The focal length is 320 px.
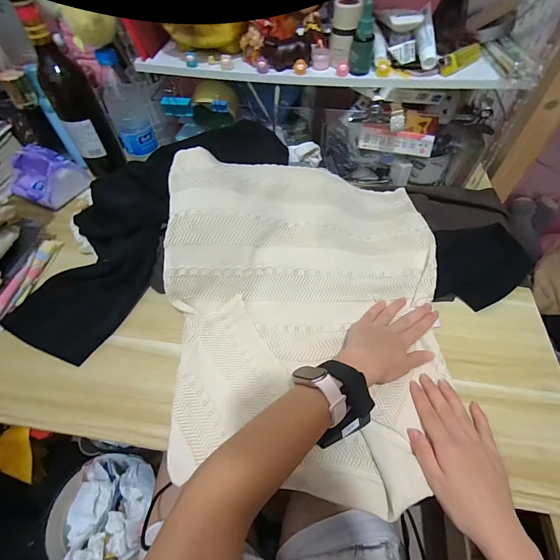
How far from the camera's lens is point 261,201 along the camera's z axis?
0.469 meters

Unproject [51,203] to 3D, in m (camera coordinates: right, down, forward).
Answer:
(-0.428, -0.144, 0.591)

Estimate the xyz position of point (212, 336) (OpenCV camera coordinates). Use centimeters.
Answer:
(-9.3, 7.7, 43.3)

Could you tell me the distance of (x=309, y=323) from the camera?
0.430 meters

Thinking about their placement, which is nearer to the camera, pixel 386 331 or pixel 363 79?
pixel 386 331

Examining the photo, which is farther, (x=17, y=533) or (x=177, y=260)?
(x=17, y=533)

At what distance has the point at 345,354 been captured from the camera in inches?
13.51

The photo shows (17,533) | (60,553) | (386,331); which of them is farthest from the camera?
(17,533)

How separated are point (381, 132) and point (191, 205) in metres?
0.360

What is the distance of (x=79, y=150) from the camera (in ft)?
2.024

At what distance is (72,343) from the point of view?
1.445 ft

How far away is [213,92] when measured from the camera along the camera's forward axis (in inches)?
21.65

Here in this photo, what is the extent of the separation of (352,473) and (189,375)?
223 millimetres

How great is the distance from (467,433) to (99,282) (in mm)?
530

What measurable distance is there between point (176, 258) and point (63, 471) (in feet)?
3.374

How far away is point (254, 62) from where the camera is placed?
19.15 inches

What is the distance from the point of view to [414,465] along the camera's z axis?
0.338 meters

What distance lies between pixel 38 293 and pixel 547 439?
712mm

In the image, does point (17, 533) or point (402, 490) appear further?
point (17, 533)

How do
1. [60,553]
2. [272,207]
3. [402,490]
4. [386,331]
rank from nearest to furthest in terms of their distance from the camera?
1. [402,490]
2. [386,331]
3. [272,207]
4. [60,553]

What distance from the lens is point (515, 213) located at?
80.9 centimetres

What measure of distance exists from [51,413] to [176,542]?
0.283 meters

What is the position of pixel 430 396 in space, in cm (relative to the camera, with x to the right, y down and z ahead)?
(18.1, 14.0, 37.8)
